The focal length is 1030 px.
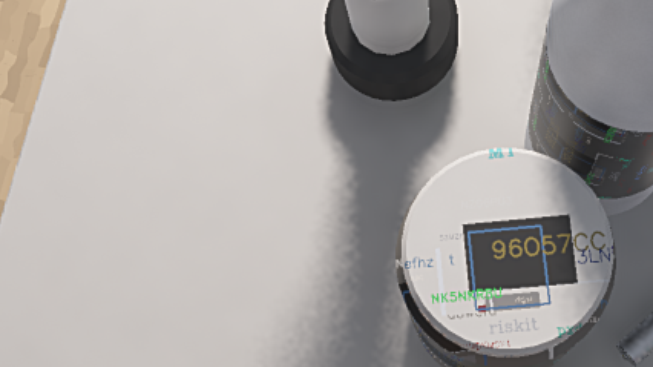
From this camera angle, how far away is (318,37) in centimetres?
58.5

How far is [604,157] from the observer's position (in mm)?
436

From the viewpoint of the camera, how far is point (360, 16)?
0.502 meters

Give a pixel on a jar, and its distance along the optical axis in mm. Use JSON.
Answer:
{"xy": [505, 264], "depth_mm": 387}

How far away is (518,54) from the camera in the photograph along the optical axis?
1.861ft

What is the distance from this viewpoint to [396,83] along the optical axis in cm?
53.9

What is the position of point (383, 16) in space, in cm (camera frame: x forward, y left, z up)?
(49.2, -2.8, 8.0)

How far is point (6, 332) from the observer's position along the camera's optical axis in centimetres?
56.5

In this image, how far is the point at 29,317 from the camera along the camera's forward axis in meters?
0.566

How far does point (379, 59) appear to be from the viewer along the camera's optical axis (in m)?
0.540
